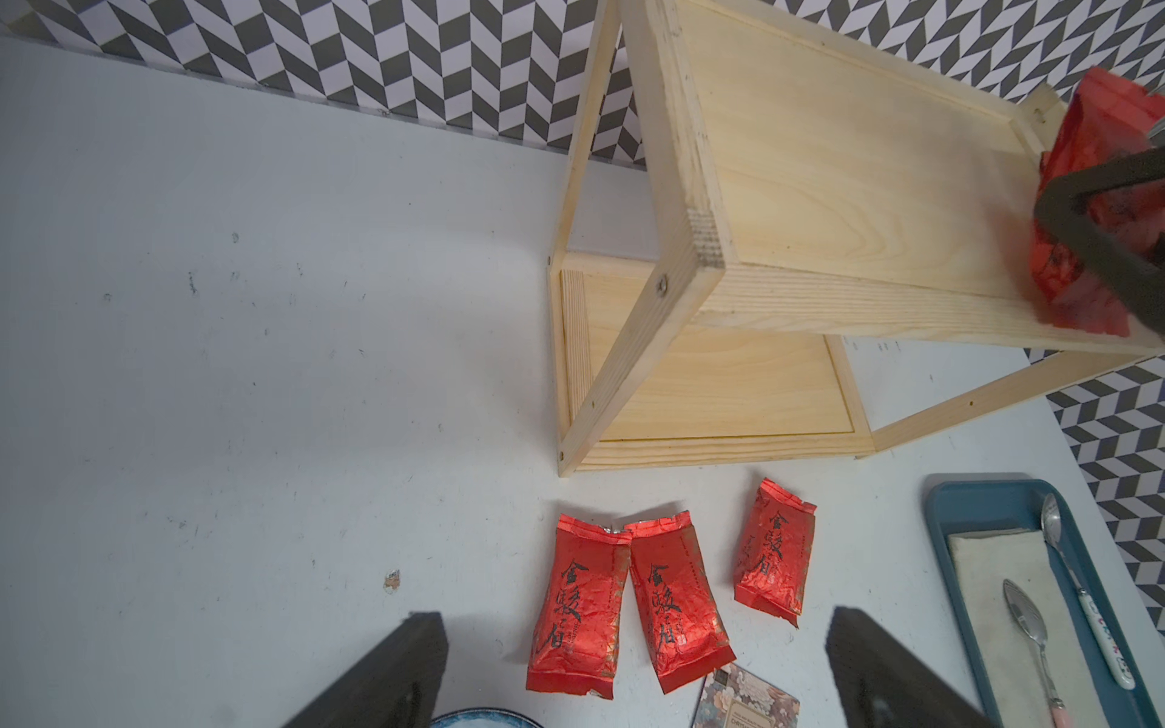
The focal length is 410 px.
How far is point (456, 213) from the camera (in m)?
0.369
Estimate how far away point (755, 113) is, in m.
0.182
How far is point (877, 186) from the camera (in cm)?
19.4
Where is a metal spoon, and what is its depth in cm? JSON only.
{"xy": [1050, 519], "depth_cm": 44.8}
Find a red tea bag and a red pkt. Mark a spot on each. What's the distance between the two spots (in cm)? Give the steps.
Red tea bag: pixel (576, 630), depth ≈ 25.7 cm
Red pkt: pixel (685, 633), depth ≈ 27.8 cm
Difference in the image plane ≈ 7.4 cm
Depth difference = 27.8 − 25.7 = 2.1 cm
Distance = √(difference in the image plane² + depth difference²) = √(7.4² + 2.1²) = 7.7 cm
